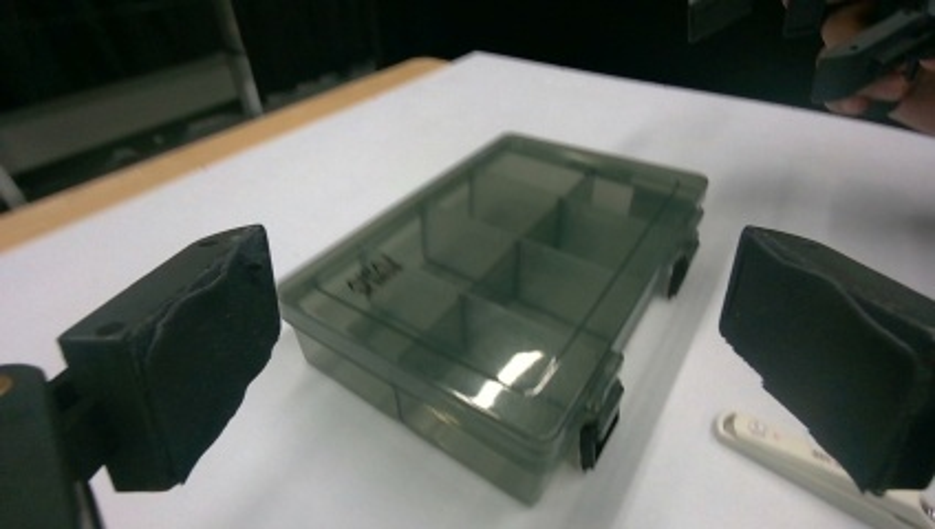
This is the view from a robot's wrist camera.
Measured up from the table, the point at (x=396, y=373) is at 4.1 centimeters.
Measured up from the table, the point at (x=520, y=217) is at 2.2 centimeters.
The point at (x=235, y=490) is 0.0 centimeters above the table.
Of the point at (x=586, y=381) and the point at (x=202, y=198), the point at (x=202, y=198) is lower.
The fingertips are 10.4 centimeters off the table.
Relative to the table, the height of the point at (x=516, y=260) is 3.1 centimeters.
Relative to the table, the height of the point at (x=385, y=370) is 3.9 centimeters.
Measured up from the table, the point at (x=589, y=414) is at 3.2 centimeters.
